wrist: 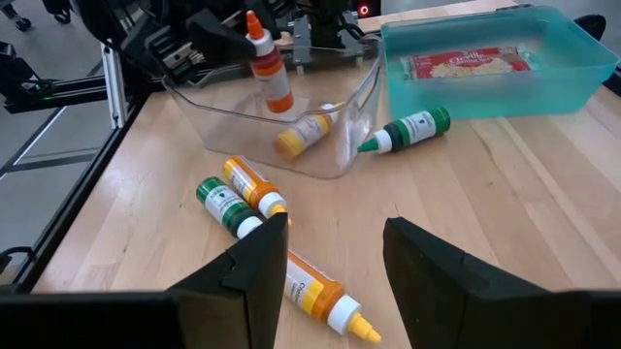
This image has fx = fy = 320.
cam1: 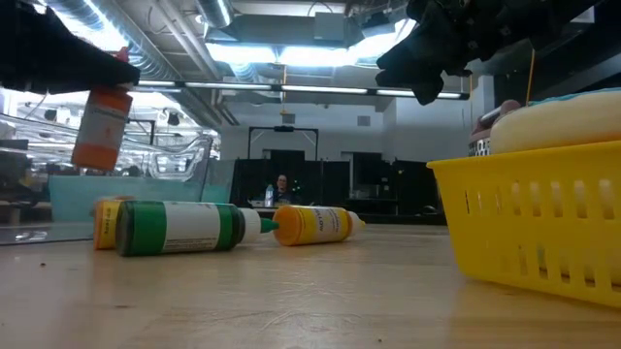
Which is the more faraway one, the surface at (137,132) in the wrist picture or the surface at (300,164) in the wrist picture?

surface at (137,132) in the wrist picture

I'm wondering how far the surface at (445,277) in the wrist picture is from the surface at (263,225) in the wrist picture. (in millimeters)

50

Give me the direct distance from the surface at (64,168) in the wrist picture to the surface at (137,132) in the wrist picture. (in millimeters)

1706

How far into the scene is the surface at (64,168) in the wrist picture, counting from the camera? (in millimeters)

1797

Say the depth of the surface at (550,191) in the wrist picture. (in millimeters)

322

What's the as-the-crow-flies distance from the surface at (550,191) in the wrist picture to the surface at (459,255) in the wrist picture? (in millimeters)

327

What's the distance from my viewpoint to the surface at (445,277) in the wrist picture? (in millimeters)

67

